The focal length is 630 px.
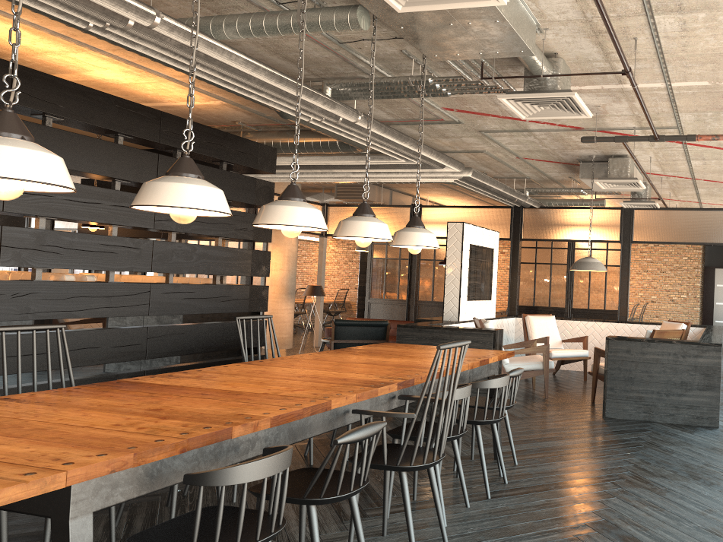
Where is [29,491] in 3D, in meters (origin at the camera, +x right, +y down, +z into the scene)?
(-0.75, 0.53, 1.85)

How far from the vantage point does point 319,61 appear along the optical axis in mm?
5612

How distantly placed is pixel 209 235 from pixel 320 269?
236 inches

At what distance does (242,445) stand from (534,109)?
3485mm

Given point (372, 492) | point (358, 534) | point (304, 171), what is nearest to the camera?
point (358, 534)

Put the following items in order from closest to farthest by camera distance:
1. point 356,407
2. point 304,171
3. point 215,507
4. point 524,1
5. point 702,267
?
point 215,507, point 356,407, point 524,1, point 304,171, point 702,267

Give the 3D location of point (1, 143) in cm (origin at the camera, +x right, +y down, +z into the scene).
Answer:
(-100, -37, 227)

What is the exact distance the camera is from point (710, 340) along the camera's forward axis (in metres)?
5.86

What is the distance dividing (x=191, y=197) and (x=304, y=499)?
4.11 feet

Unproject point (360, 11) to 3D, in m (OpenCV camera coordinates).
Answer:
(0.00, -1.57, 4.02)

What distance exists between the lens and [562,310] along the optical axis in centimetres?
1145

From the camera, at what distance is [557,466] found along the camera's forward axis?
443cm

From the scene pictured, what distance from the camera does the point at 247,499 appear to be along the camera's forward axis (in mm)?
4092

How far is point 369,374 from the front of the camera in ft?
12.0

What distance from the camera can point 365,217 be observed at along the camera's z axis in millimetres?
3991

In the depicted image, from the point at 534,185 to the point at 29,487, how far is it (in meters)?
9.84

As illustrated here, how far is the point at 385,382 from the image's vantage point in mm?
3353

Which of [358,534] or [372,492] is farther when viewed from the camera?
[372,492]

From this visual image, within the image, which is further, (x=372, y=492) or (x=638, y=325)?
(x=638, y=325)

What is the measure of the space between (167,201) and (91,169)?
3521 mm

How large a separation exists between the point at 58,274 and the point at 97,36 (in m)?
2.27

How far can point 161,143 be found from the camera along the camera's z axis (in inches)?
257

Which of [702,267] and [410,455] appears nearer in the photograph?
[410,455]
